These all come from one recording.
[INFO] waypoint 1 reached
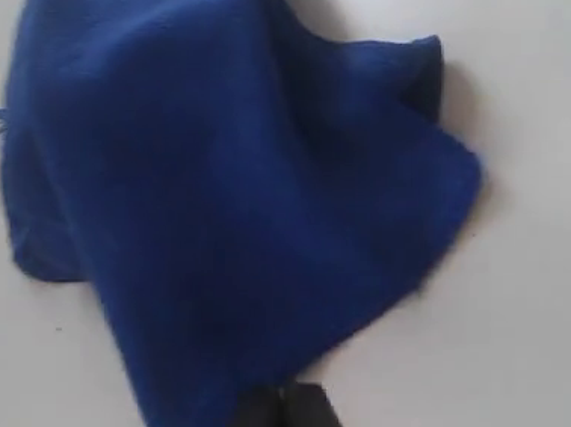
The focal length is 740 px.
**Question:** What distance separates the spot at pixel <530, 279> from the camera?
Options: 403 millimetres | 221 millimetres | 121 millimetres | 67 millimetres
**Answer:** 221 millimetres

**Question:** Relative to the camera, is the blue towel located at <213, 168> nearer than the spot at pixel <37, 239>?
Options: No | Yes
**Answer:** Yes

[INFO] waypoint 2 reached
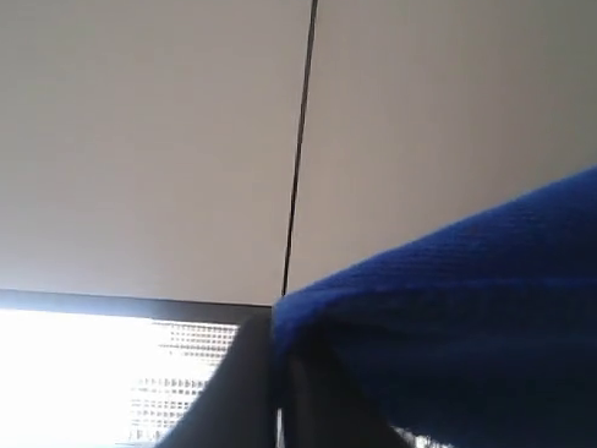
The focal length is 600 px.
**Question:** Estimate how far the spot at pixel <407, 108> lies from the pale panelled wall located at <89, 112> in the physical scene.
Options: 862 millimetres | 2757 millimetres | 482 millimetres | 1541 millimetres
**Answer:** 482 millimetres

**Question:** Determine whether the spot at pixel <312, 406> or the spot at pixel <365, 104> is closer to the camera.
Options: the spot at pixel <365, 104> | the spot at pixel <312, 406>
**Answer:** the spot at pixel <312, 406>

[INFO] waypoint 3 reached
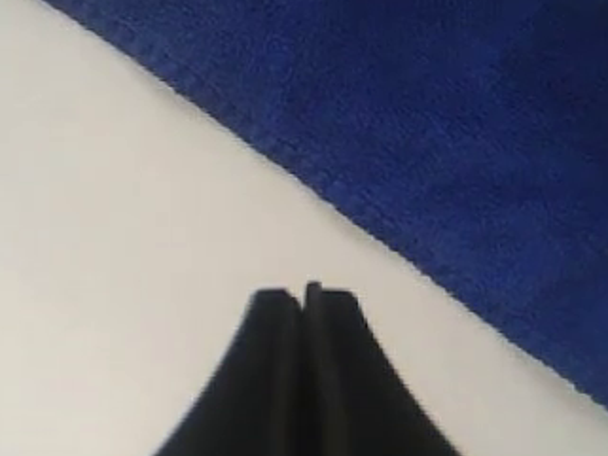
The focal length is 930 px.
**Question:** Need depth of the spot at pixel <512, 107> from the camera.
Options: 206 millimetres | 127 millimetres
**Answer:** 206 millimetres

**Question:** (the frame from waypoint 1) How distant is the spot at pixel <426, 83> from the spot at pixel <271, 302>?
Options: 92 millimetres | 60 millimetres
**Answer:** 92 millimetres

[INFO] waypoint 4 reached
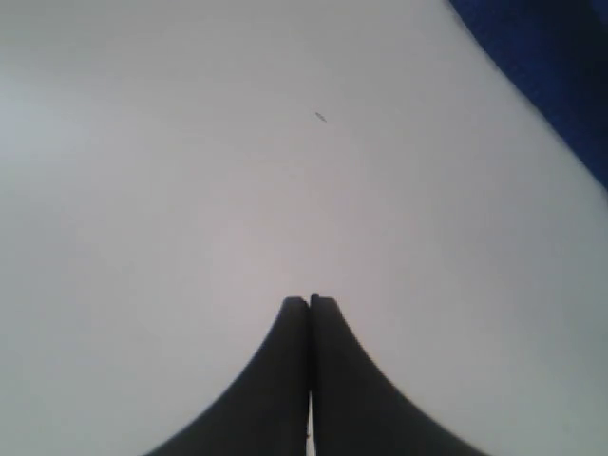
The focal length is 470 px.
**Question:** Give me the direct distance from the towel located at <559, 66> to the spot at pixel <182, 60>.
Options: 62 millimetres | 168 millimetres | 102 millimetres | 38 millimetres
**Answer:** 168 millimetres

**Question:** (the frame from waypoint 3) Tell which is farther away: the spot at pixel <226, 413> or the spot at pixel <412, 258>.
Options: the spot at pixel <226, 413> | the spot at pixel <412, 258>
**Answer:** the spot at pixel <412, 258>

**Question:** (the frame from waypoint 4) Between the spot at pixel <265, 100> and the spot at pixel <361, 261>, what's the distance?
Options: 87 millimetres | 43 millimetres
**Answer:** 87 millimetres

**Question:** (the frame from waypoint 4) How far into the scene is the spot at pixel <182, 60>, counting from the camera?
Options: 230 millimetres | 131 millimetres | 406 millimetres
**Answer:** 230 millimetres

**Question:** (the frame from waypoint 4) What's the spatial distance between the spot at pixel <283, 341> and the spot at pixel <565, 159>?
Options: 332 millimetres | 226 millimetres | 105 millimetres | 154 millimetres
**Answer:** 154 millimetres

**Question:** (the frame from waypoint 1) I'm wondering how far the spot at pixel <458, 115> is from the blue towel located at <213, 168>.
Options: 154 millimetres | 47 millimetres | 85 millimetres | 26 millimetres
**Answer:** 85 millimetres

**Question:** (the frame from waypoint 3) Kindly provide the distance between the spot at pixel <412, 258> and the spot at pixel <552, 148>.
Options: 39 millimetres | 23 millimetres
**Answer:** 39 millimetres

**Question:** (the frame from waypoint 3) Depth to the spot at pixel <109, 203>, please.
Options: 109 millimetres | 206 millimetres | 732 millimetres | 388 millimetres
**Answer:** 206 millimetres

